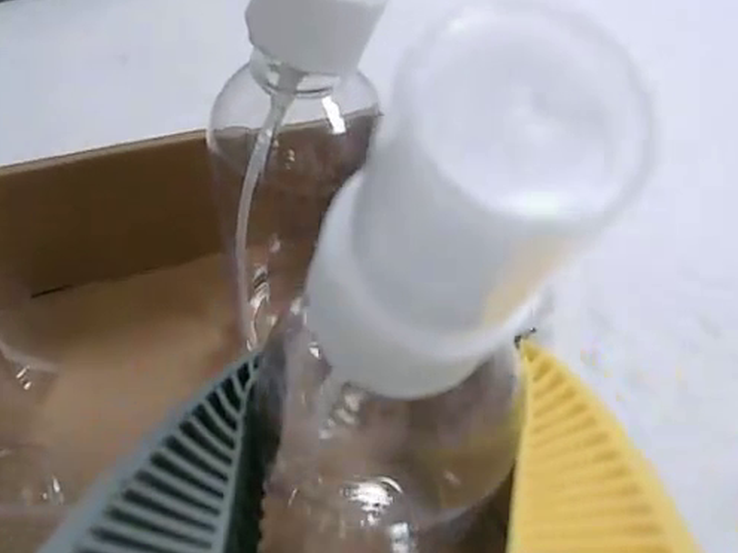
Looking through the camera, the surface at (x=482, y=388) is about 98 millimeters away.
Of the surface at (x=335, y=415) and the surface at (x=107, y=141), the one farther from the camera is the surface at (x=107, y=141).
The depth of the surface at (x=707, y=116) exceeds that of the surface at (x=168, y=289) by 101 millimeters.
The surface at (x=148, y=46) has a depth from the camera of 346 millimeters.
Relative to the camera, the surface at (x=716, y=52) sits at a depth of 377 millimeters.
